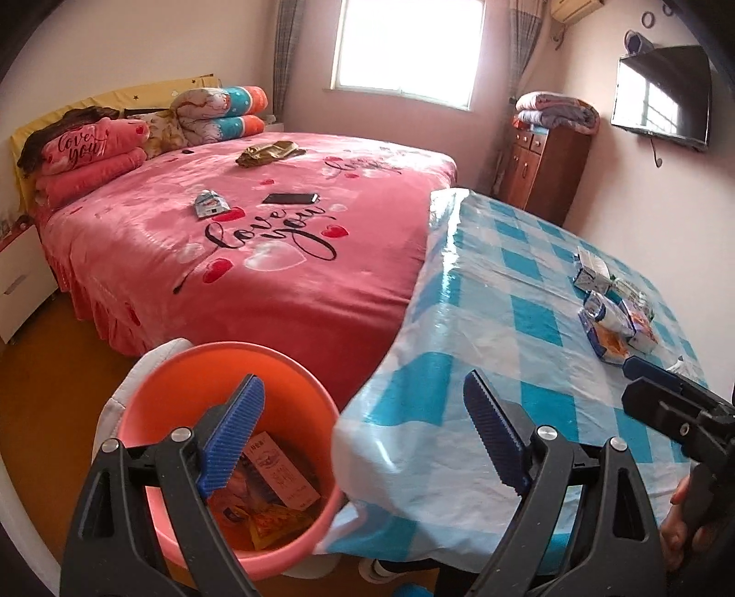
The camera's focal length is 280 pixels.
1. Which is farther away in this picture, the surface at 588,213 or the surface at 250,84?
The surface at 250,84.
2. Which is nearer in depth, the surface at 597,366 or the surface at 506,459?
The surface at 506,459.
3. If you measured straight from the surface at 250,84 to the surface at 359,283 with a ruler, what would you get? (in millimetres)
Approx. 3029 millimeters.
4. Please compute the straight-line distance between the surface at 522,133 and the surface at 588,213. (in millimetres)
Approx. 944 millimeters.
5. hey which is further back, the surface at 359,283 or the surface at 417,372
The surface at 359,283.
